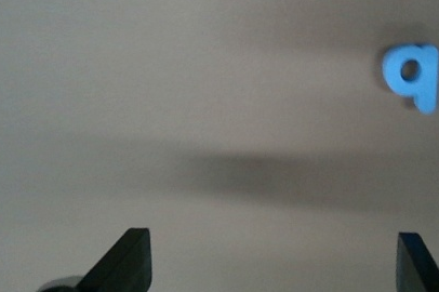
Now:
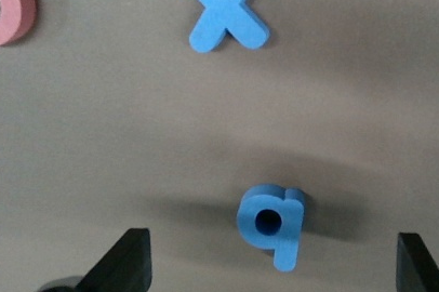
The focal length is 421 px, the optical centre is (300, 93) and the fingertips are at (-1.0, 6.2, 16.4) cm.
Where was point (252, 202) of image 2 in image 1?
[396, 55]
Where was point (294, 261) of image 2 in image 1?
[434, 103]
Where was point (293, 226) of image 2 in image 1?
[431, 72]
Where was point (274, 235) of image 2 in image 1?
[416, 81]
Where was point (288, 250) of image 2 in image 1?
[428, 94]
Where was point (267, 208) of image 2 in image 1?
[409, 57]
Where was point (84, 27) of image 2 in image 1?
out of view
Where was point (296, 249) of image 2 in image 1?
[435, 92]
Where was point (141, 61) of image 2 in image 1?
out of view
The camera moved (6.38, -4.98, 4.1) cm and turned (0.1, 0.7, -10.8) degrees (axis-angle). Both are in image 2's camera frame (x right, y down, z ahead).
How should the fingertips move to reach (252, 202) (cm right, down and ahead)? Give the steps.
Same point in image 1: (396, 55)
Lens distortion: small
Without the rotation = (396, 55) rotated by (-0.1, -0.7, 10.8) degrees = (396, 74)
Disparity in x = 396 - 252 = 144 px
Pixels from centre = 396 - 300 = 96 px
Depth = (focal length * move right - pixels from centre * move ahead) / disparity = (421 * 6.38 - 96 * 4.1) / 144 = (2685.98 - 393.6) / 144 = 2292.38 / 144 = 15.9 cm
Right of the camera = (x - centre x) * depth / focal length = (252 - 300) * 15.9 / 421 = -1.8 cm
Down from the camera = (y - centre y) * depth / focal length = (202 - 93) * 15.9 / 421 = 4.1 cm
Offset = (right, down, depth) - fingertips = (-1.8, 4.1, 15.9) - (-1.0, 6.2, 16.4) = (-0.8, -2.1, -0.5) cm
Would the fingertips close on that exact spot? no
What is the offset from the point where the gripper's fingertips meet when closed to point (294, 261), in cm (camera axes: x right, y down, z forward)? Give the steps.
Same point in image 1: (434, 103)
Lens distortion: small
Without the rotation = (434, 103) rotated by (-0.1, -0.7, 10.8) degrees = (424, 128)
Disparity in y = 128 - 261 = -133 px
Pixels from centre = 128 - 93 = 35 px
Depth = (focal length * move down - pixels from centre * move ahead) / disparity = (421 * (-4.98) - 35 * 4.1) / (-133) = (-2096.58 - 143.5) / (-133) = -2240.08 / (-133) = 16.8 cm
Right of the camera = (x - centre x) * depth / focal length = (294 - 300) * 16.8 / 421 = -0.2 cm
Down from the camera = (y - centre y) * depth / focal length = (261 - 93) * 16.8 / 421 = 6.7 cm
Offset = (right, down, depth) - fingertips = (-0.2, 6.7, 16.8) - (-1.0, 6.2, 16.4) = (0.8, 0.5, 0.4) cm
Would the fingertips close on that exact spot? yes
